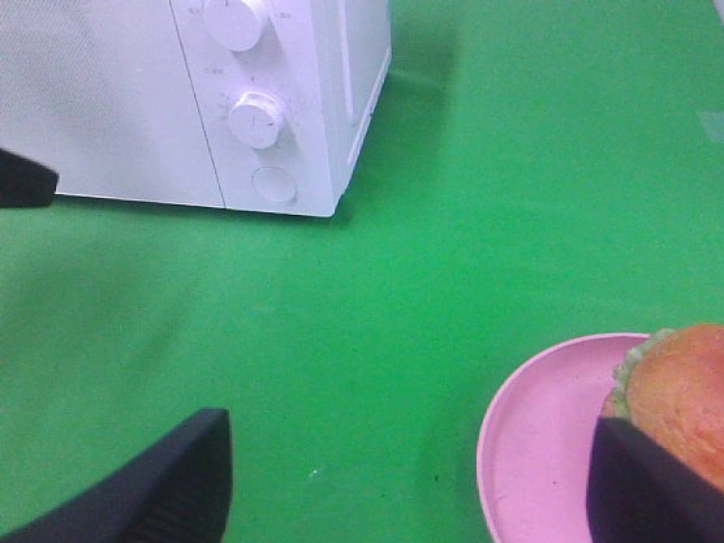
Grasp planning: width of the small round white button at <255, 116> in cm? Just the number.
3.6

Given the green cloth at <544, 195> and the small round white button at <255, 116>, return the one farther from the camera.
green cloth

